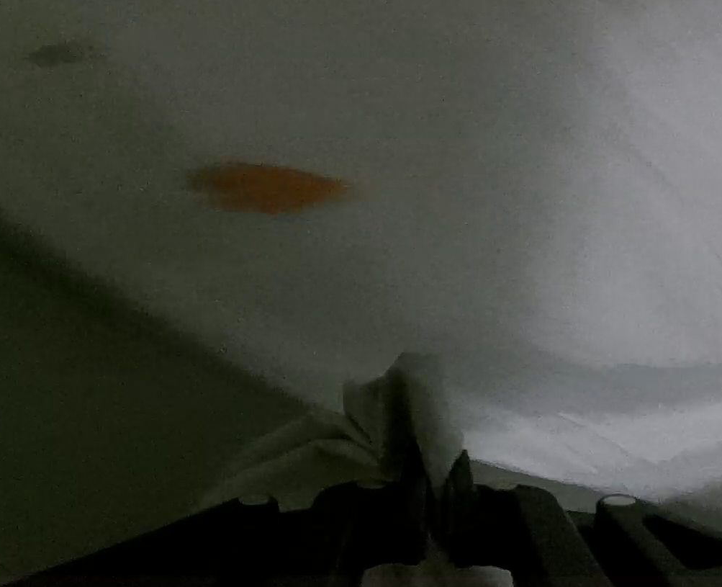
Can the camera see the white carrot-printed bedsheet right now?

yep

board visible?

nope

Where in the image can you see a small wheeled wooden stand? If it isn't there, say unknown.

unknown

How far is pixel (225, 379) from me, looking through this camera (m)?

0.356m

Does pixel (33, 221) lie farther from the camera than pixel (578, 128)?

yep

